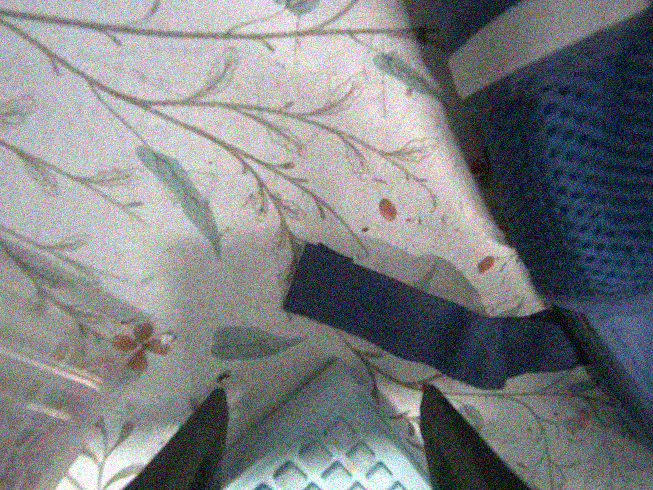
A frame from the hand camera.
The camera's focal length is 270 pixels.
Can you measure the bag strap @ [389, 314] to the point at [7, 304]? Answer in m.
Straight line: 0.111 m.
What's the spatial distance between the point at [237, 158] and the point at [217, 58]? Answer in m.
I get 0.025 m.
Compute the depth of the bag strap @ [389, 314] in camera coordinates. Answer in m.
Its depth is about 0.093 m.
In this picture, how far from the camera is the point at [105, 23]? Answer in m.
It's roughly 0.068 m from the lens.
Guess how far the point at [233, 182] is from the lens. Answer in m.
0.082 m from the camera.
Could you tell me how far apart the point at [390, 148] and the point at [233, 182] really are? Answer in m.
~0.052 m
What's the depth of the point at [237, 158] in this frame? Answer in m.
It's about 0.081 m away.
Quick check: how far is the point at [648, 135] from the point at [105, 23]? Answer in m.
Approximately 0.134 m.
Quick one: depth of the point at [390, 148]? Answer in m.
About 0.092 m.
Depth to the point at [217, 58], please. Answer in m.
Somewhere near 0.075 m.
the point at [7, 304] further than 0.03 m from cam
Yep
